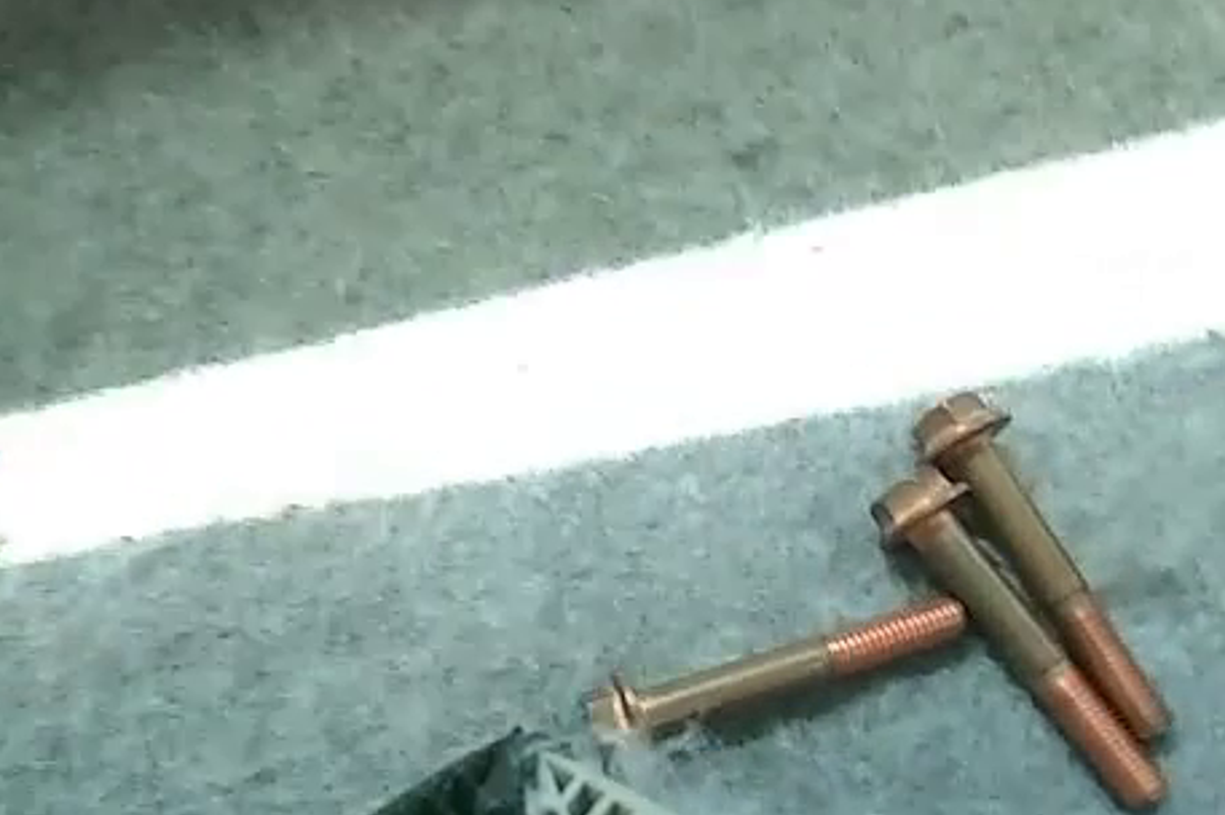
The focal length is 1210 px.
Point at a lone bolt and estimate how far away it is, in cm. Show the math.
Position in the image: (781, 668)
Edge pixels: (593, 718), (966, 616)
Size in pixels = √((966 - 593)² + (718 - 616)²) = 387 px
Real size ≈ 7.3 cm
Depth = focal length × real size / size in pixels = 1210 × 7.3 / 387 = 22.8 cm
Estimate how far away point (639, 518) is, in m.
0.248
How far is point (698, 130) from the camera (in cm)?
28.2
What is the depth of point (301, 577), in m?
0.249
